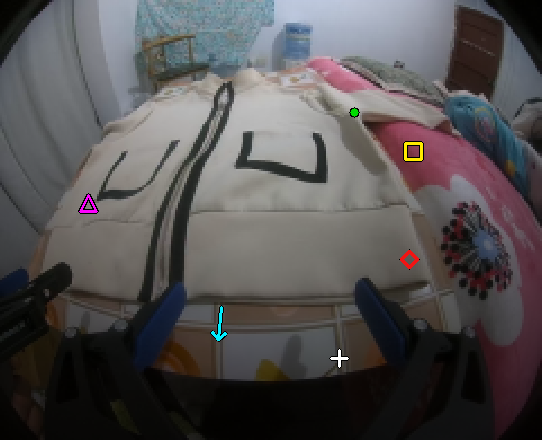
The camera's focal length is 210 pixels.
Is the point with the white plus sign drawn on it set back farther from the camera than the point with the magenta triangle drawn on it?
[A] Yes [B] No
B
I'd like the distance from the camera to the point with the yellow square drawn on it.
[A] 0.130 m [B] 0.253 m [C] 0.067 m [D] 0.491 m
B
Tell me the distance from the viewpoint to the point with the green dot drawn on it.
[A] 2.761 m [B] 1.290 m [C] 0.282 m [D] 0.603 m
C
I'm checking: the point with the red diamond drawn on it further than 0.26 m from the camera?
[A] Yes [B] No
B
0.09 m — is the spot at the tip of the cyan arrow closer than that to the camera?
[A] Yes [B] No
B
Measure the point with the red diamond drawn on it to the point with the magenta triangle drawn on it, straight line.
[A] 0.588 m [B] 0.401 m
B
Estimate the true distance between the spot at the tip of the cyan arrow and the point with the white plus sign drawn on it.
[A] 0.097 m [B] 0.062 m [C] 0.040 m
A
